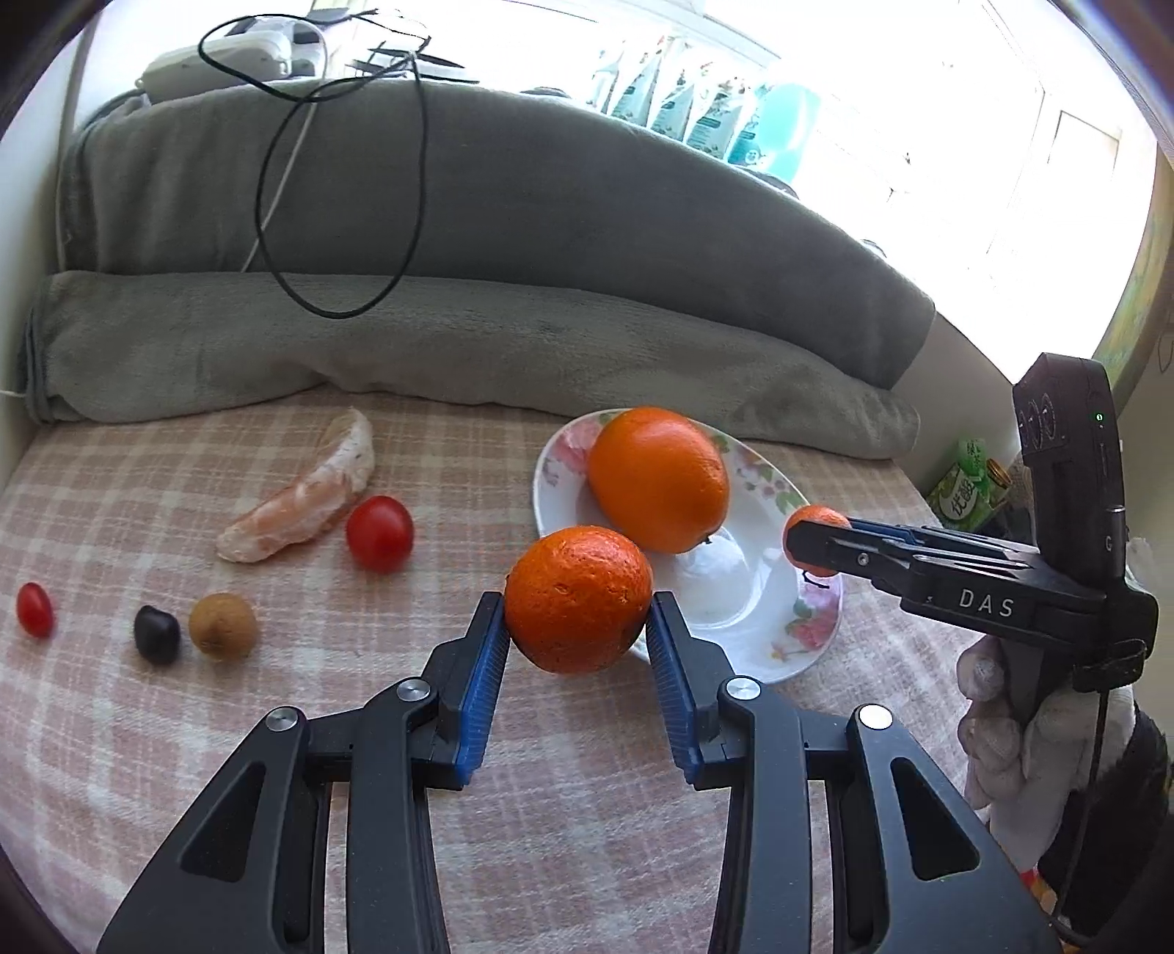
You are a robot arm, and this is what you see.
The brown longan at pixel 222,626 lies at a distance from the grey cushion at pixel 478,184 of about 11 in.
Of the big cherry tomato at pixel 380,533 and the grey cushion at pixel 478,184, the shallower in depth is the big cherry tomato.
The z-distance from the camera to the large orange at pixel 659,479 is 8 in.
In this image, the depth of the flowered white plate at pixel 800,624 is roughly 8 in.
